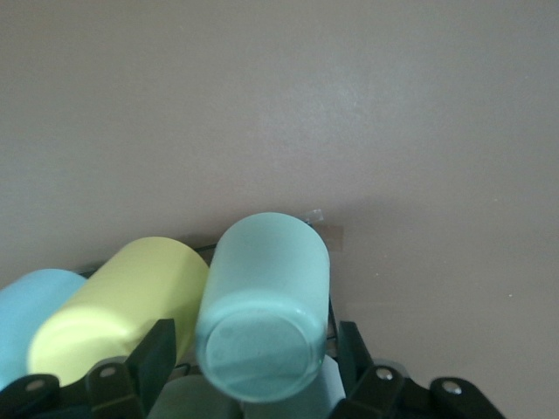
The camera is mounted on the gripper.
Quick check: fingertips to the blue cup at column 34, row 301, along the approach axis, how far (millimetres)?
24 mm.

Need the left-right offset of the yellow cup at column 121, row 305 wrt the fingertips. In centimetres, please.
Just about 5.9 cm to the left.

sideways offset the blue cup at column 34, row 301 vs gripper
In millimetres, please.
126 mm to the left or so.

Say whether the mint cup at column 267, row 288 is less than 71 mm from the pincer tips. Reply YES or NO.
YES

